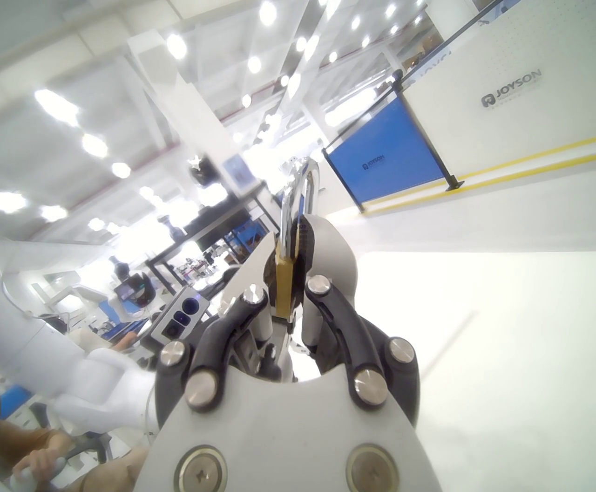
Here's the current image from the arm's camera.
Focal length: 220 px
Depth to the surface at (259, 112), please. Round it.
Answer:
About 5.6 metres from the camera.
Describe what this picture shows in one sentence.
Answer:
A robot gripper holds a brass padlock with a shiny metal shackle in a bright, large indoor space with barrier panels and equipment in the background.
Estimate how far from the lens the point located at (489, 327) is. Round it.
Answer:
Its depth is about 0.3 metres.
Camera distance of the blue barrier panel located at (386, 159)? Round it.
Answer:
2.5 metres or so.
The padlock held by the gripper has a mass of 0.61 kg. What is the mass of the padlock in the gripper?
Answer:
0.61 kg
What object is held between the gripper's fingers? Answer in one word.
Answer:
Padlock
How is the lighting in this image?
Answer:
Very bright, with overexposed areas
